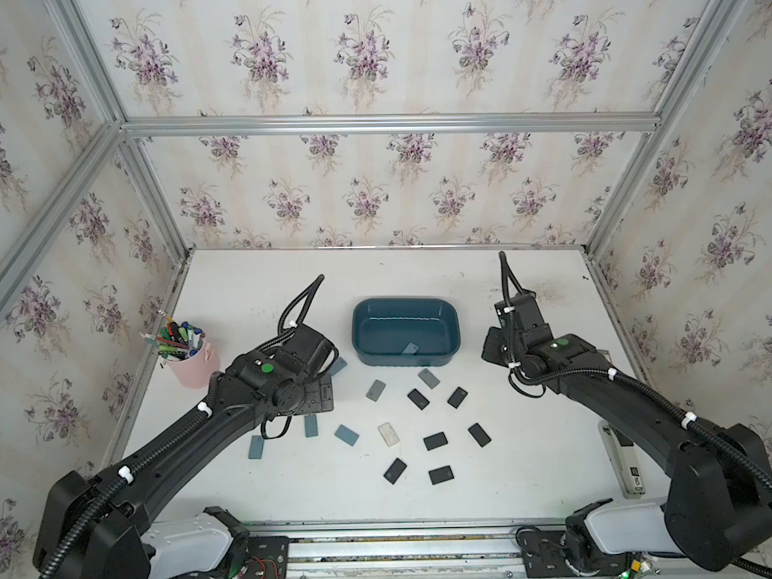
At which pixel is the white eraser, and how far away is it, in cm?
(386, 430), 88.5 cm
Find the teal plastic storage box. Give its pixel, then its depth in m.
(382, 328), 1.034 m
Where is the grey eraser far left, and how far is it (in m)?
(257, 443), 0.866 m
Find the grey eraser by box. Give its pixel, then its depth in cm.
(428, 378), 96.4 cm
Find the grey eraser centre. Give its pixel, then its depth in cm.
(376, 388), 94.8 cm
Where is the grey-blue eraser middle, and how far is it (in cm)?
(347, 436), 88.1 cm
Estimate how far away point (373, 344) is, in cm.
100.8
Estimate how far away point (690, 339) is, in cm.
92.1
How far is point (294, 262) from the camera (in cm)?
120.1
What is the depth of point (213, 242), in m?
1.23
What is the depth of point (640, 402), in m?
0.50
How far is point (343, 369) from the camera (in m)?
0.98
